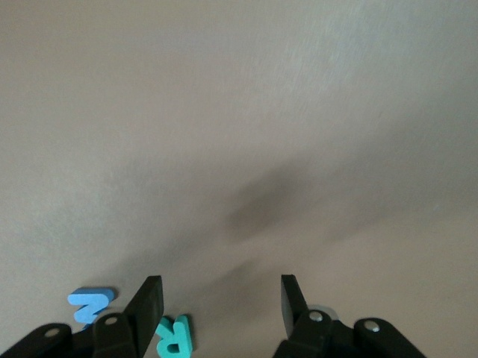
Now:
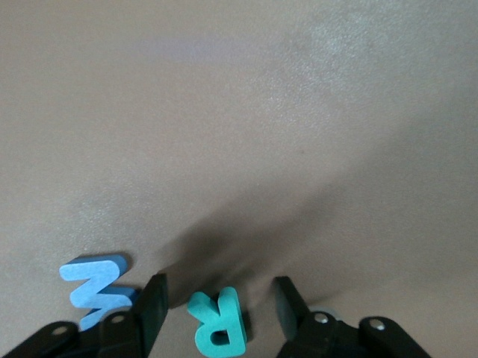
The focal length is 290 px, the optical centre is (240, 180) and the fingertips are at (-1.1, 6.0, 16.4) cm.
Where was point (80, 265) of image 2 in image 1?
[81, 295]
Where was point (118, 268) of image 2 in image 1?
[108, 299]
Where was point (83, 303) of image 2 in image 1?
[83, 319]
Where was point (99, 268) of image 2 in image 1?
[95, 298]
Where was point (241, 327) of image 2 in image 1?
[188, 342]
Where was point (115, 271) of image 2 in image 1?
[105, 301]
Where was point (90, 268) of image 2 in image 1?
[89, 297]
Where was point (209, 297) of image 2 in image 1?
[168, 321]
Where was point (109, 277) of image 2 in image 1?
[101, 305]
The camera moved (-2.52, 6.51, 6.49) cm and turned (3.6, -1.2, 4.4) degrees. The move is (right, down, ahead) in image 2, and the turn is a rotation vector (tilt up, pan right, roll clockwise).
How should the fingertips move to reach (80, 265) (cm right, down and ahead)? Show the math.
In image 1: (81, 295)
Lens distortion: small
With the camera's turn undone = (81, 295) rotated by (-3.6, 1.2, -4.4) degrees = (94, 327)
Parallax in y = 327 - 265 = 62 px
Pixels from centre = 327 - 180 = 147 px
Depth = (focal length · move down - pixels from centre · move ahead) / parallax = (290 · 6.51 - 147 · 6.49) / 62 = (1887.9 - 954.03) / 62 = 933.87 / 62 = 15.1 cm
Right of the camera ≈ -8.5 cm
Down from the camera ≈ 4.5 cm
Offset = (right, down, depth) - fingertips = (-8.5, 4.5, 15.1) - (-1.1, 6.0, 16.4) = (-7.4, -1.5, -1.3) cm
Between the fingers? no
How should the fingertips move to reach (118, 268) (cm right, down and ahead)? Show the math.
In image 1: (108, 299)
Lens distortion: small
With the camera's turn undone = (108, 299) rotated by (-3.6, 1.2, -4.4) degrees = (122, 330)
Parallax in y = 330 - 268 = 62 px
Pixels from centre = 330 - 180 = 150 px
Depth = (focal length · move down - pixels from centre · move ahead) / parallax = (290 · 6.51 - 150 · 6.49) / 62 = (1887.9 - 973.5) / 62 = 914.4 / 62 = 14.7 cm
Right of the camera = (x - centre x) · depth / focal length = (118 - 240) · 14.7 / 290 = -6.2 cm
Down from the camera = (y - centre y) · depth / focal length = (268 - 180) · 14.7 / 290 = 4.5 cm
Offset = (right, down, depth) - fingertips = (-6.2, 4.5, 14.7) - (-1.1, 6.0, 16.4) = (-5.1, -1.5, -1.7) cm
Between the fingers? no
